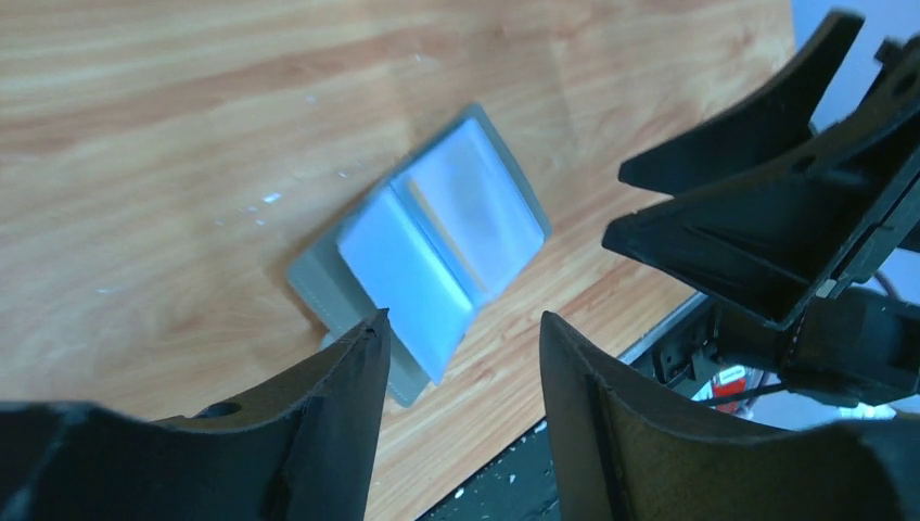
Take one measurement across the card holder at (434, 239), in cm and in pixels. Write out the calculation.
Physical span ≈ 9.7 cm
Opposite edges: (370, 191), (480, 311)
Apparent span = sqrt((480 - 370)^2 + (311 - 191)^2) = 163 px
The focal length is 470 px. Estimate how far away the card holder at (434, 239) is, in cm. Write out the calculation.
Depth = focal length * physical span / apparent span = 470 * 9.7 / 163 = 28.0 cm
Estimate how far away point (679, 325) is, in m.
0.42
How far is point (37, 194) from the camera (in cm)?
18.2
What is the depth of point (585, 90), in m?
0.34
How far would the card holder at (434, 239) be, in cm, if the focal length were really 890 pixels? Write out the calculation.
Depth = focal length * physical span / apparent span = 890 * 9.7 / 163 = 53.0 cm
